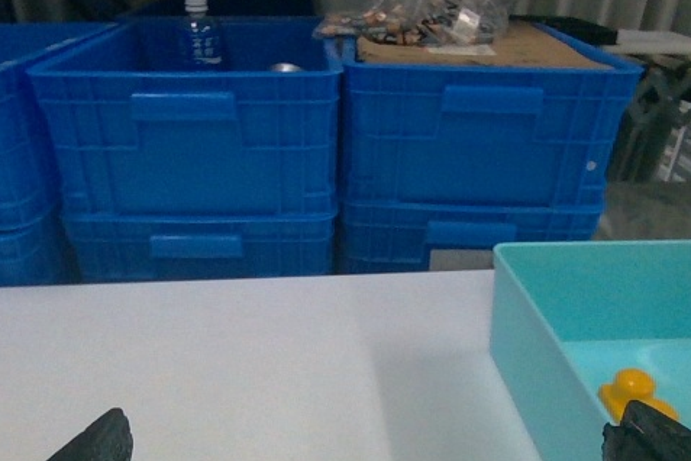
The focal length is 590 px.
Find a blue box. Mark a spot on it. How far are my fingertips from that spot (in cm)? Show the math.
Where the fingertips would meet: at (377, 416), depth ≈ 10.0 cm
Blue box: at (155, 138), depth ≈ 60.7 cm
Ahead = object depth - fingertip depth = 60.7 - 10.0 = 50.7 cm
Right of the fingertips ≈ -18.6 cm
Down from the fingertips ≈ -17.4 cm
Straight-line distance = sqrt(ahead^2 + right^2 + down^2) = sqrt(50.7^2 + (-18.6)^2 + (-17.4)^2) = 56.7 cm
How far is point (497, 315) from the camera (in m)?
0.489
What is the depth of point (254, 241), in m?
0.671
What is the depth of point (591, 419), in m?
0.326
